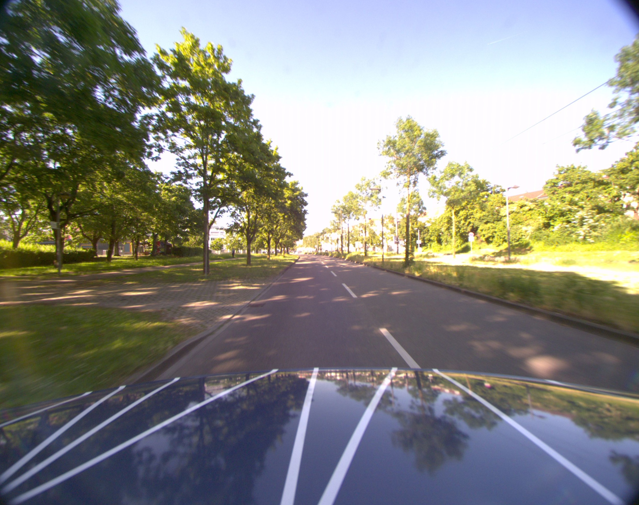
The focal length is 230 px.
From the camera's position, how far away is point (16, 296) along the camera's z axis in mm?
7863

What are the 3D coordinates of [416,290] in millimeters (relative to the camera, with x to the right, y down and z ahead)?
(3627, 1428, 8734)

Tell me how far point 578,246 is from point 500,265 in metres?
15.2

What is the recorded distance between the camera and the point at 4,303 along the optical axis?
274 inches

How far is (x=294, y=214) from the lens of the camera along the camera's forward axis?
2197 centimetres

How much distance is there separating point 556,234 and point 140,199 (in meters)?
40.6

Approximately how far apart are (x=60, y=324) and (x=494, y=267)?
20.3 m

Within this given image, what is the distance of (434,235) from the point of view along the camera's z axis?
54.2m

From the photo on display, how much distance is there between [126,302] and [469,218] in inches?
1777

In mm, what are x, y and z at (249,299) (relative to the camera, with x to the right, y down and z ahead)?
(-2521, 1672, 8297)

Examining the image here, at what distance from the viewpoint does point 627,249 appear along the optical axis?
770 inches

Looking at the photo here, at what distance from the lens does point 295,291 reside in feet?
31.4

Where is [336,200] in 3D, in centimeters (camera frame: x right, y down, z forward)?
(248, -781, 3464)

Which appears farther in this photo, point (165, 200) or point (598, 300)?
point (165, 200)

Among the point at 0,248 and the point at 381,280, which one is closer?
the point at 381,280

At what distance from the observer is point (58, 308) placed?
6.54 metres

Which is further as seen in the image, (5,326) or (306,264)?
(306,264)

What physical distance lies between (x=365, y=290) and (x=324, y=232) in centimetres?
5540

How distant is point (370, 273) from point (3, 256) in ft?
94.9

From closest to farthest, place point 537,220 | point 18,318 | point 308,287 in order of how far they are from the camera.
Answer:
1. point 18,318
2. point 308,287
3. point 537,220

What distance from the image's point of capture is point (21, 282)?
10.6 meters

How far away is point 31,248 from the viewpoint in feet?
73.0

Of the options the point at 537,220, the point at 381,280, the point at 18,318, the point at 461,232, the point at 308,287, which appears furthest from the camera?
the point at 461,232
